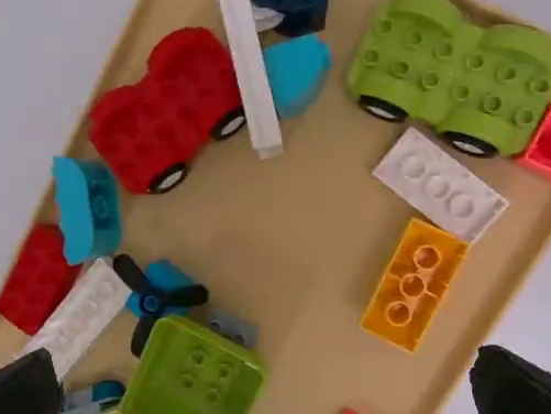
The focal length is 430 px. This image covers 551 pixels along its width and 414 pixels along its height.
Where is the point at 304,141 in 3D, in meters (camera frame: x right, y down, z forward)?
(0.016, -0.038, 0.253)

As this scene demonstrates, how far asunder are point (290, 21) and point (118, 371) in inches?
9.40

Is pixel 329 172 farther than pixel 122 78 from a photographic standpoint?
No

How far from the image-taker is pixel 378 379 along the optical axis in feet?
0.810

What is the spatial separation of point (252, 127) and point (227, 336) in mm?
125

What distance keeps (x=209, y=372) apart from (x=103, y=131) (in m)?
0.149

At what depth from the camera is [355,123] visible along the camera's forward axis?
24.7cm

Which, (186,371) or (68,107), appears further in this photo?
(68,107)

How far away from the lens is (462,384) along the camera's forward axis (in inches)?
9.52

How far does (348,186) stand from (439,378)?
120mm

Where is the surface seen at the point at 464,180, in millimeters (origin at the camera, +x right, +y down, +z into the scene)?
(98, -14, 224)

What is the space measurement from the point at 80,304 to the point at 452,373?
8.86 inches

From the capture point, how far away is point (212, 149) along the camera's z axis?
26.2 centimetres

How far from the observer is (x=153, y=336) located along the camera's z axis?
218 mm

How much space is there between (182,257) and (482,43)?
0.201m

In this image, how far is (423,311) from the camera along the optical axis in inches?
8.85

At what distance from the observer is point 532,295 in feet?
0.771

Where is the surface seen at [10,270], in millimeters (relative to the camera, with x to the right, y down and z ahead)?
(-171, 41, 270)

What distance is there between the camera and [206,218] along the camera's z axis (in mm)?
264

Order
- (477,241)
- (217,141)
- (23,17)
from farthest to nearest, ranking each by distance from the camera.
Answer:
(23,17) > (217,141) > (477,241)

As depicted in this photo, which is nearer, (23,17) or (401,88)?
(401,88)

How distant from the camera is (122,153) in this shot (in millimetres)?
244

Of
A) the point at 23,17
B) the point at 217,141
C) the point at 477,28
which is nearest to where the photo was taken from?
the point at 477,28
